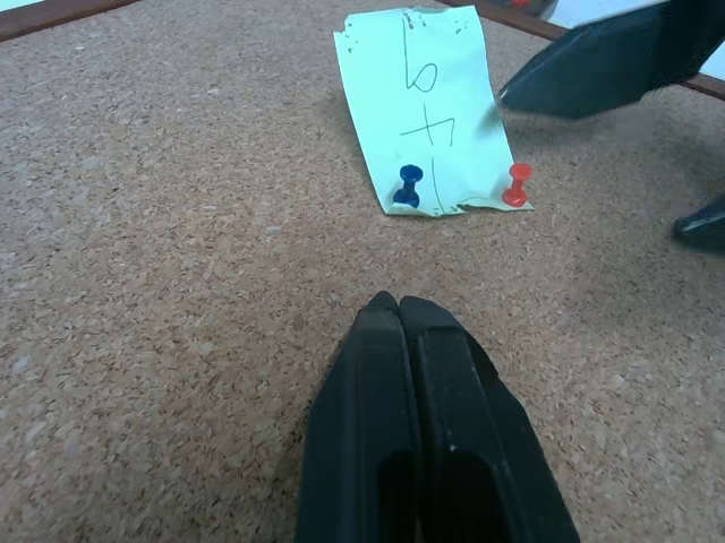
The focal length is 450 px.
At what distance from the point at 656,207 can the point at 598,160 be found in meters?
0.03

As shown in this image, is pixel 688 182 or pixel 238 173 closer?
pixel 238 173

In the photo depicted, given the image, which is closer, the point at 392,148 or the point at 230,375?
the point at 230,375

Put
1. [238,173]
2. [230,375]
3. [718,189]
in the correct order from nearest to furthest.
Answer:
[230,375] < [238,173] < [718,189]

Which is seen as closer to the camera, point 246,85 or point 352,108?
point 352,108

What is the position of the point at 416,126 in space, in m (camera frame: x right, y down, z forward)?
(0.018, -0.049, 0.146)

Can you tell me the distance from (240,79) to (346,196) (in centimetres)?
7.4

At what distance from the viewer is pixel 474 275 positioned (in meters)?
0.12

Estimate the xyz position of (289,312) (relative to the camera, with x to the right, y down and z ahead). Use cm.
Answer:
(-1.7, 0.9, 10.5)

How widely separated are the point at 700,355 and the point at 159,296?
0.441 ft

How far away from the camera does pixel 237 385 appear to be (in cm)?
9.2

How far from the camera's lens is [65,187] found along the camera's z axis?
121 mm

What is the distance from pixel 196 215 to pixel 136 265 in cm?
2.1

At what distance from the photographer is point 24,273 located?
10.2 centimetres

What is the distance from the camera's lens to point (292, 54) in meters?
0.19

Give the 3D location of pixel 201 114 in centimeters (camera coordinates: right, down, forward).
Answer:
(-5.5, -5.5, 15.0)

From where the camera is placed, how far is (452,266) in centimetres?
12.1

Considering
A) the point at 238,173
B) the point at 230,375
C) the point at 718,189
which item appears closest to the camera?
the point at 230,375

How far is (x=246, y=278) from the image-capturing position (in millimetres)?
109

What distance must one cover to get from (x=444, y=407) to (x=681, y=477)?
0.07m

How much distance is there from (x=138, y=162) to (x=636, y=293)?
0.486ft

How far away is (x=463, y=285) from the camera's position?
4.60 inches

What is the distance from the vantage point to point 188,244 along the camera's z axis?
0.11 m
